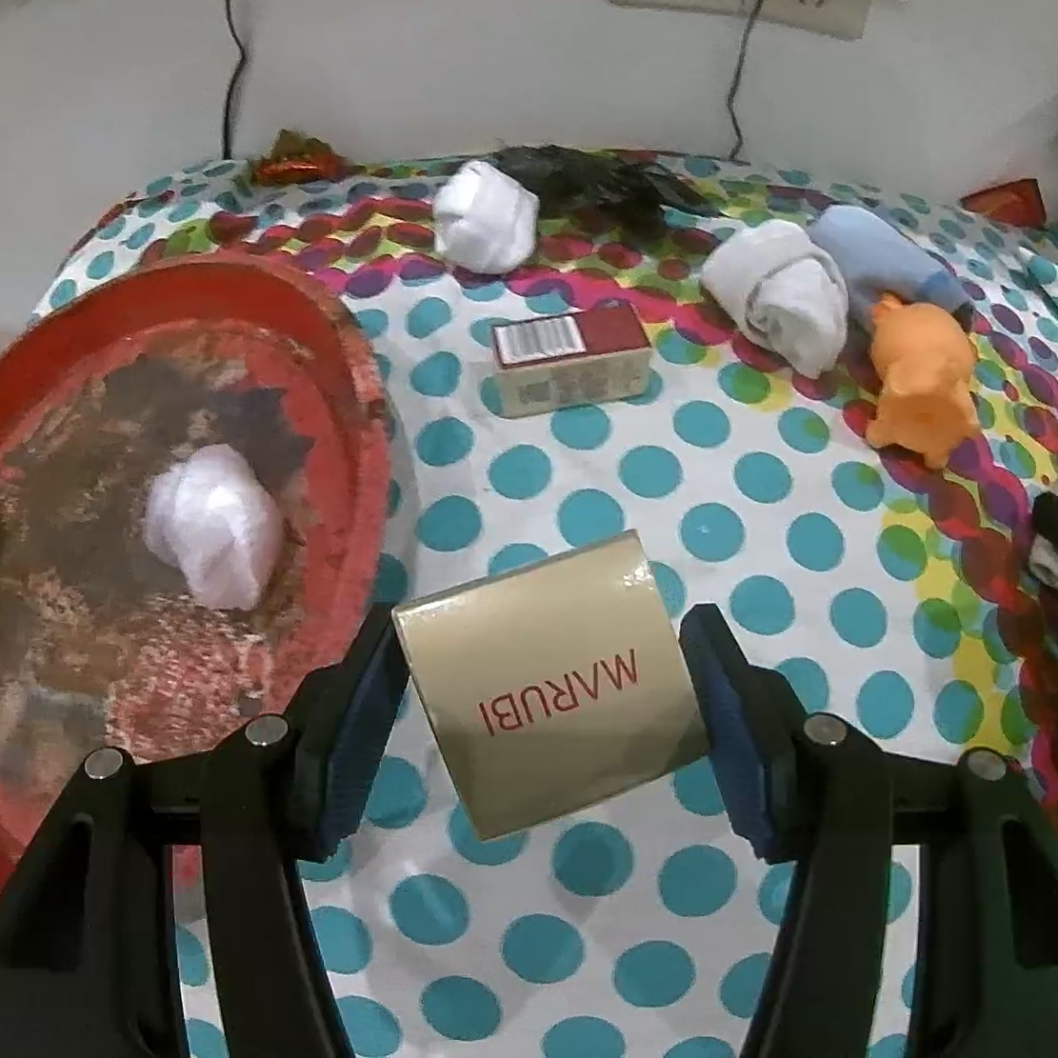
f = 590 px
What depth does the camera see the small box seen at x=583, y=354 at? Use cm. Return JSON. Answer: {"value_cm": 22.1}
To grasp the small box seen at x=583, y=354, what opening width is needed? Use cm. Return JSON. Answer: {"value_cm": 3.7}
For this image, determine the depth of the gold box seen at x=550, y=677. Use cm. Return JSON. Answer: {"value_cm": 9.0}
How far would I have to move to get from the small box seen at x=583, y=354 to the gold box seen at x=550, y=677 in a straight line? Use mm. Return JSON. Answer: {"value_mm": 153}
